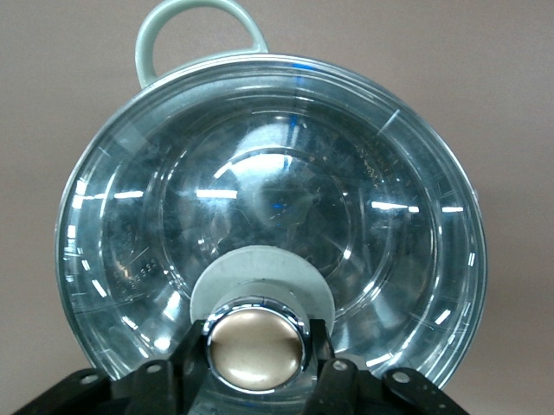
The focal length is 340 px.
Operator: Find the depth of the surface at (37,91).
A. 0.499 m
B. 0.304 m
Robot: B
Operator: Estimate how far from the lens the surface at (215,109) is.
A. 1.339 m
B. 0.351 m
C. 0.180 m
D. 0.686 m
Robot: C
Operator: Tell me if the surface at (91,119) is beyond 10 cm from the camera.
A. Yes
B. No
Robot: A
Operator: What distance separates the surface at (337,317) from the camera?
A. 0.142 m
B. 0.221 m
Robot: B
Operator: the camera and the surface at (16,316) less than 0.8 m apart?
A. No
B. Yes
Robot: B
